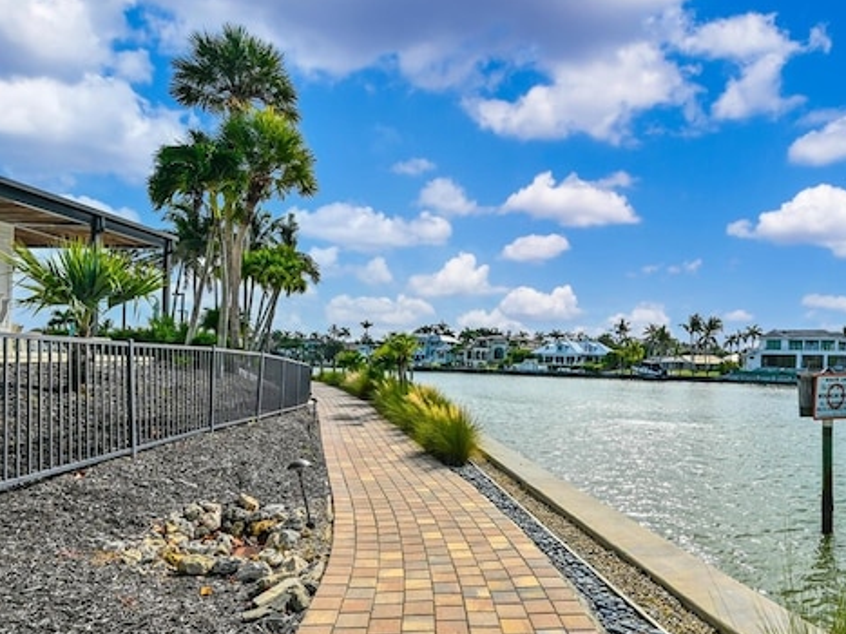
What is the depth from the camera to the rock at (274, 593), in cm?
377.0
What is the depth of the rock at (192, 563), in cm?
419.9
